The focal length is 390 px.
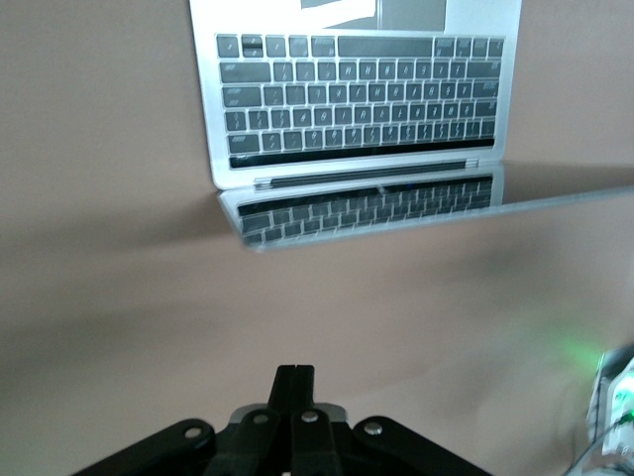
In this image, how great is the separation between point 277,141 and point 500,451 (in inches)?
22.85

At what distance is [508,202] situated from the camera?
19.0 cm

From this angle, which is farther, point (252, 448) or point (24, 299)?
point (24, 299)

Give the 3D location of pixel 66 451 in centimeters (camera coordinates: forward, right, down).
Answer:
(36.1, -24.0, 19.8)

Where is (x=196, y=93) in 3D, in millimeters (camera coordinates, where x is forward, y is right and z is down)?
(303, -98, -118)

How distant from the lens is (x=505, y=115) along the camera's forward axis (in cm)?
39.6

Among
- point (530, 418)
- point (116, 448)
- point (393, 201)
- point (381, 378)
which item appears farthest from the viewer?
point (530, 418)

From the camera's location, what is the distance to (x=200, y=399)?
0.390 metres

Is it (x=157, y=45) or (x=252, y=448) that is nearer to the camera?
(x=252, y=448)

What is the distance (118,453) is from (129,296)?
0.856ft

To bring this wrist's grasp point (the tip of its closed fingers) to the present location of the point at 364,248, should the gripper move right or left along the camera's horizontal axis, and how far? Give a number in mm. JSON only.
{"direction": "right", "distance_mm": 56}

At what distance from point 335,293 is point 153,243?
0.601ft

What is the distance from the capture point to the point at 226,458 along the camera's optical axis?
0.092 m

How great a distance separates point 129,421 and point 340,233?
33.8 cm

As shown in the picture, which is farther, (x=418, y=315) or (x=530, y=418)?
(x=530, y=418)

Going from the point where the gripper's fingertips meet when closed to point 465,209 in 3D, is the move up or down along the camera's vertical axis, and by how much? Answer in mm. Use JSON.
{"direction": "up", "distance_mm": 79}

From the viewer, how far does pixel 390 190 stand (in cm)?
35.0

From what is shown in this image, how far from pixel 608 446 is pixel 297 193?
0.717 metres

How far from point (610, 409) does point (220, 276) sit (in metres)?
0.659

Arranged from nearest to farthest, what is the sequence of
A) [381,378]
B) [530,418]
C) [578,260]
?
[381,378] < [578,260] < [530,418]

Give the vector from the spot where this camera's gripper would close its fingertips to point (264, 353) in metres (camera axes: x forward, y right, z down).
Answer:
(0.234, -0.047, 0.053)

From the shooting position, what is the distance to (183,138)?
0.311 meters

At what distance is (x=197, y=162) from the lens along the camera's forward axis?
32.0 cm

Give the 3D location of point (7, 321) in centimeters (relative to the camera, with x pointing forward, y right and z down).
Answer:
(31.0, -25.5, 6.5)

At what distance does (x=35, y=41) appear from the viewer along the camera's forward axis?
0.262 metres

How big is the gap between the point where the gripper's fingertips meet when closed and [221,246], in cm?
20.9

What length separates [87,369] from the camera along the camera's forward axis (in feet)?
1.126
